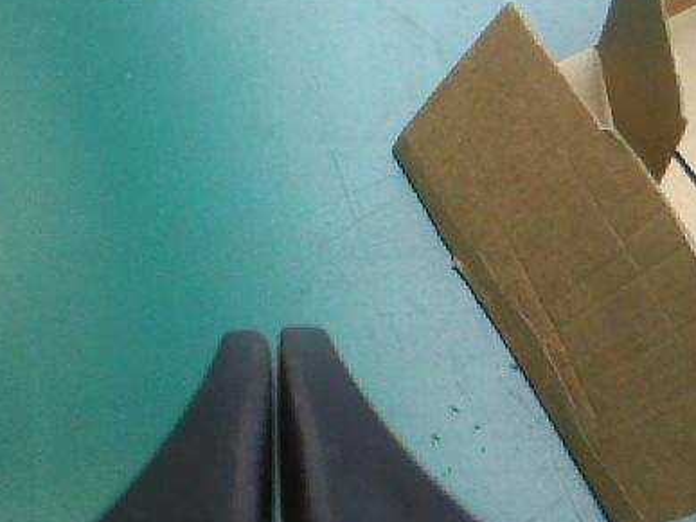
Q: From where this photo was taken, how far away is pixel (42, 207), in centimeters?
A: Roughly 40.0 cm from the viewpoint.
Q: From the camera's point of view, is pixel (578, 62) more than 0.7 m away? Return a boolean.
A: False
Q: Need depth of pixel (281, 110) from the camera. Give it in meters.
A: The depth is 0.412 m.
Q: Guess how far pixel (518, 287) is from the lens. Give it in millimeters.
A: Roughly 356 mm from the viewpoint.
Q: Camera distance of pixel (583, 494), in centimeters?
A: I'd estimate 36.6 cm.
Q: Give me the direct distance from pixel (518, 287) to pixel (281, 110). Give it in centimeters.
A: It comes to 13.7 cm.
